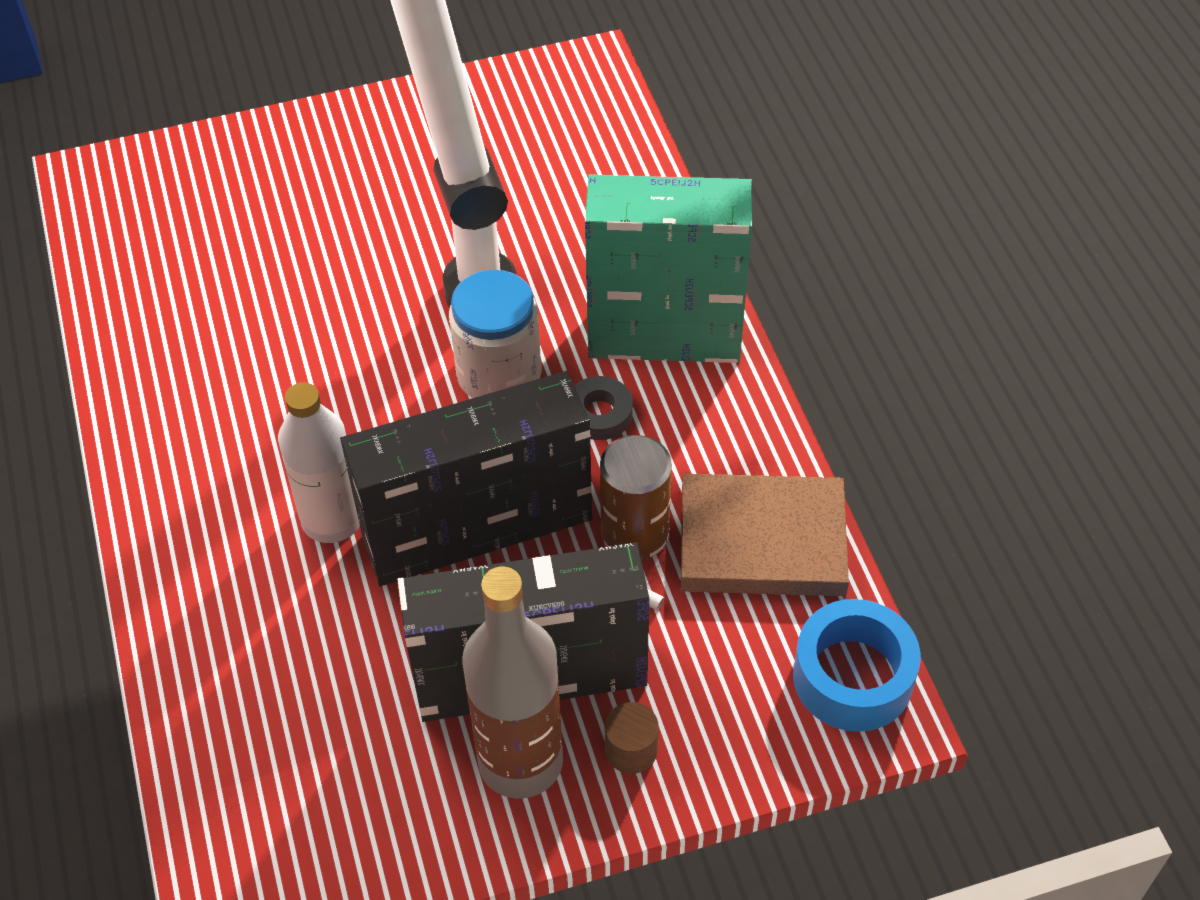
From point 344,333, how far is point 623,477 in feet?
1.376

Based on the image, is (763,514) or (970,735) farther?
(970,735)

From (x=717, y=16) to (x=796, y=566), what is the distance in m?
1.862

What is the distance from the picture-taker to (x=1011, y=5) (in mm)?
3248

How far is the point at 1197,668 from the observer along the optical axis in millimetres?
2423

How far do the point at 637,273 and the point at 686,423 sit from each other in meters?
0.167

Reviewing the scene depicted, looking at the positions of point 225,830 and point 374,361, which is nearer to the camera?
point 225,830

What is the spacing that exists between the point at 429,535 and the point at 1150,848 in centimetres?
70.5

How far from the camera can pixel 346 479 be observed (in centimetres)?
161.3

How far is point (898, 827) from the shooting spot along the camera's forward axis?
228.9cm

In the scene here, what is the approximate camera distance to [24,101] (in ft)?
10.242

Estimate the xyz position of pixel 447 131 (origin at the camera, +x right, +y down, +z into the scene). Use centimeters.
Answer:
(-14.4, -30.1, 162.6)

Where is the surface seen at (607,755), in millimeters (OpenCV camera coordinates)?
(7, 272, 1530)

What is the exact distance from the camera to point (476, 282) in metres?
1.711

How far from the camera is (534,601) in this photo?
1.450 m

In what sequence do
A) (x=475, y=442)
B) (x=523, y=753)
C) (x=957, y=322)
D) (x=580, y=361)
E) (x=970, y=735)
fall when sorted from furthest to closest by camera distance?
(x=957, y=322), (x=970, y=735), (x=580, y=361), (x=475, y=442), (x=523, y=753)

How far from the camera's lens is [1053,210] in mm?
2939
